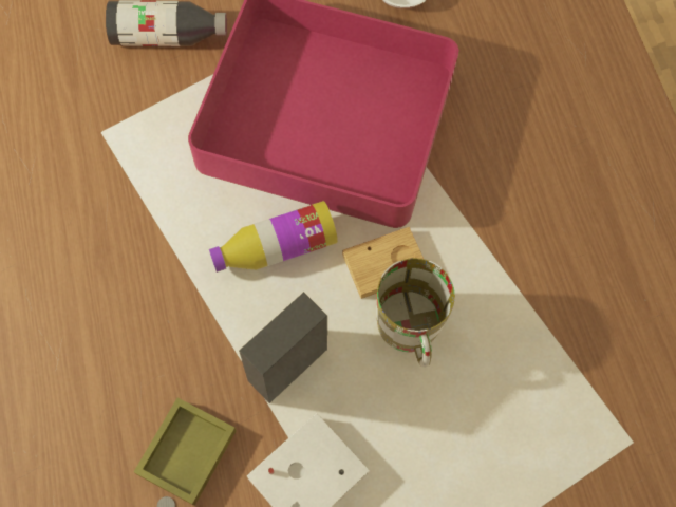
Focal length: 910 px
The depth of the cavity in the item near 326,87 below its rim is 0.059 m.
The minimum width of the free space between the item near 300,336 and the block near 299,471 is 0.049 m.
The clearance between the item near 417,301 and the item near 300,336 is 0.061 m.
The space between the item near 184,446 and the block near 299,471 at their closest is 0.039 m.
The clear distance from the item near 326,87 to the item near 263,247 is 0.006 m.
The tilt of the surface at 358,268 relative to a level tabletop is 1°.
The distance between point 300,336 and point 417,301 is 0.205 m.
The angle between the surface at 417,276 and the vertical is 3°.
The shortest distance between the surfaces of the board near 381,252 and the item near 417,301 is 0.009 m.
